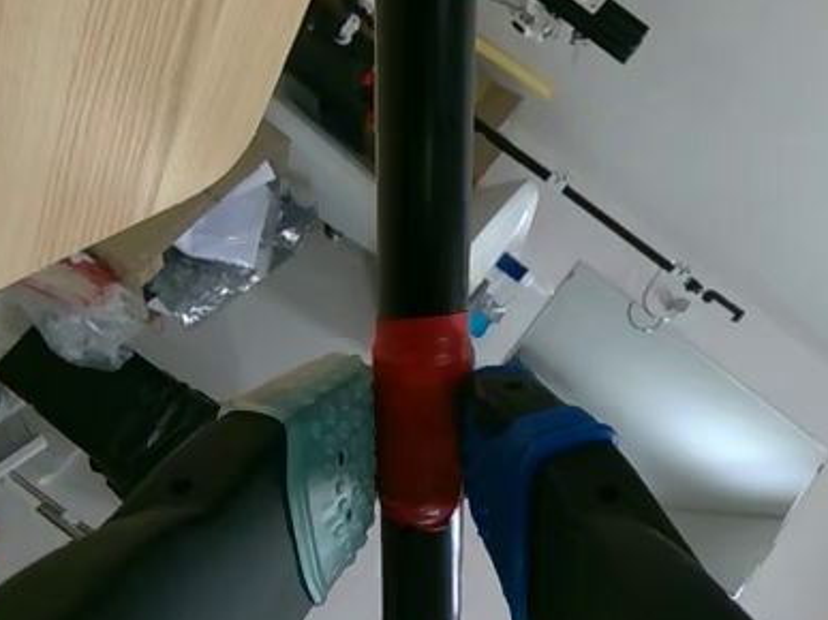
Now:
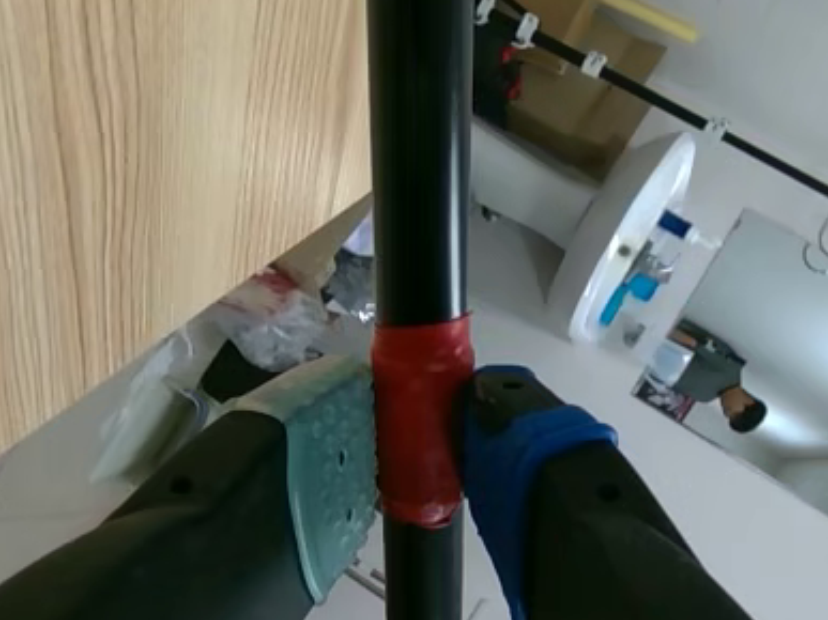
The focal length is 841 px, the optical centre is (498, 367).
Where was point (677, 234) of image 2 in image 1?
[513, 276]
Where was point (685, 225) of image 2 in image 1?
[522, 269]
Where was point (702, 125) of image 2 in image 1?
[546, 176]
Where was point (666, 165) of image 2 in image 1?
[510, 209]
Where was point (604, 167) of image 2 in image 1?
hidden
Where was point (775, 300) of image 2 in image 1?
[598, 351]
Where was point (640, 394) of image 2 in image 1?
hidden
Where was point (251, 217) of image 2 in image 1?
[62, 200]
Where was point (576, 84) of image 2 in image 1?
hidden
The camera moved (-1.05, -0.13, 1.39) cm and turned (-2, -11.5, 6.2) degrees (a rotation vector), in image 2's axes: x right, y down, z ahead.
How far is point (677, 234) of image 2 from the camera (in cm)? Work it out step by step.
Match in image 1: (513, 276)
Lens distortion: small
Without the rotation = (513, 276) rotated by (2, 11.5, -6.2) degrees = (673, 233)
Shift in x = 673 − 677 = -4 px, too small to triangulate
Estimated depth ≈ 228.4 cm
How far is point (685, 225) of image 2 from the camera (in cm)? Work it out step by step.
Match in image 1: (522, 269)
Lens distortion: small
Without the rotation = (522, 269) rotated by (2, 11.5, -6.2) degrees = (682, 225)
Shift in x = 682 − 685 = -3 px, too small to triangulate
Estimated depth ≈ 227.8 cm
